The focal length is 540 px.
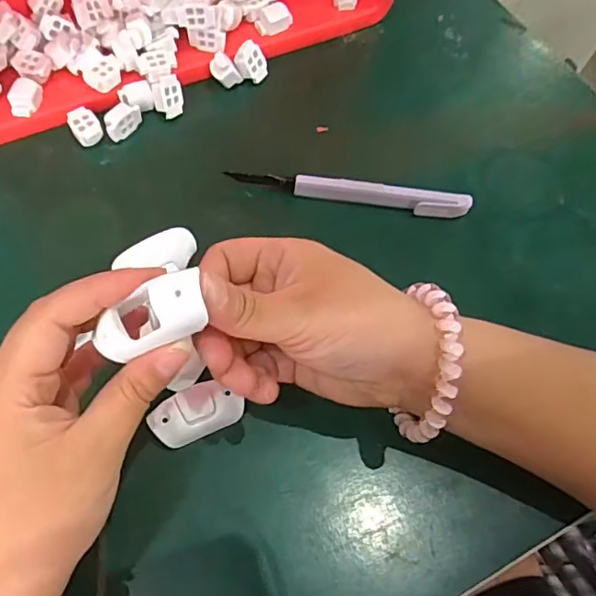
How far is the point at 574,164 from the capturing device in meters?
0.398

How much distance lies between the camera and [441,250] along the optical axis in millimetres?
363

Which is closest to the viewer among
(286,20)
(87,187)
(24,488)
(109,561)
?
(24,488)

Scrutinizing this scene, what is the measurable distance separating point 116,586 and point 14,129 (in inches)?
11.96

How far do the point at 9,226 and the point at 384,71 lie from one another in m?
0.299

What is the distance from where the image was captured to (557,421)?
250mm

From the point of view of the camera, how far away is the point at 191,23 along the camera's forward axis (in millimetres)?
383

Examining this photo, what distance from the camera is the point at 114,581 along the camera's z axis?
0.251 meters

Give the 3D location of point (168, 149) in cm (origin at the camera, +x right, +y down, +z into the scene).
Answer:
(-9.2, -10.4, 37.6)

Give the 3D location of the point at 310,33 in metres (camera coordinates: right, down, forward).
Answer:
(0.007, -0.205, 0.434)

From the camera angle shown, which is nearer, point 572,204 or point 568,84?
point 572,204

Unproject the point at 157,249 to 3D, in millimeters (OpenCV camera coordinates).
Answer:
(-84, -28, 315)

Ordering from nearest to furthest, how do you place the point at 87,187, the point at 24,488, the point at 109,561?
the point at 24,488 < the point at 109,561 < the point at 87,187

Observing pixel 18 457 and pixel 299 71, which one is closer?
pixel 18 457

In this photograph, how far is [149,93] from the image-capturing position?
1.246 feet

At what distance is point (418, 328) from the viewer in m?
0.235

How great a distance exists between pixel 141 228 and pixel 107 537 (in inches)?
7.46

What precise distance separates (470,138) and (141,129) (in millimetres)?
234

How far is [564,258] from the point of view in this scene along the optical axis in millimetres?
363

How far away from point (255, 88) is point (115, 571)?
33.6cm

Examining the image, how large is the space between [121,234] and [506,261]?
248mm

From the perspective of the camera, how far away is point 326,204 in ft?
1.184

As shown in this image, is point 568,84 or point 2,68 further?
point 568,84
